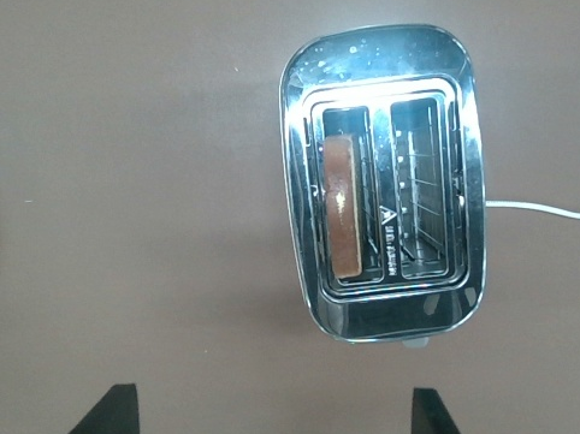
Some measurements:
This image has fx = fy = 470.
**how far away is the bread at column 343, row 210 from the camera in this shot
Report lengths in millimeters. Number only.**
320

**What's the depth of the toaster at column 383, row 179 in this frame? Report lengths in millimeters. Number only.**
362

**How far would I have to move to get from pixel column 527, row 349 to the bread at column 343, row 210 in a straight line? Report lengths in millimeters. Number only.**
392

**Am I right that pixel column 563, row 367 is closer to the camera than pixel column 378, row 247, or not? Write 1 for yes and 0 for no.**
0

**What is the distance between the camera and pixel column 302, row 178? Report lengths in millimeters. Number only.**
365

